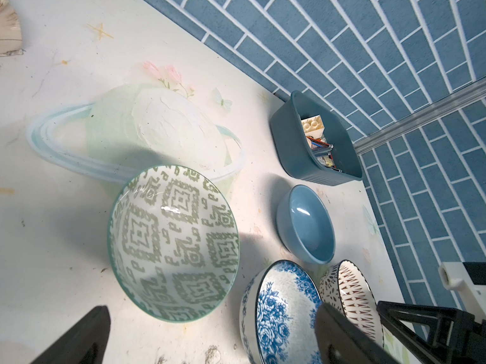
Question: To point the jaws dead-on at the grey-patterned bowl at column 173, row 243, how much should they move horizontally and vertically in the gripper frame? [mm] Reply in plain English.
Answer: To line the gripper up with the grey-patterned bowl at column 173, row 243 in its own frame, it should move 35 mm left and 47 mm down.

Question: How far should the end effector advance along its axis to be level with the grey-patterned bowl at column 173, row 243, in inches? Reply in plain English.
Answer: In the pointing direction, the distance still to close between the jaws and the grey-patterned bowl at column 173, row 243 is 3.7 in.

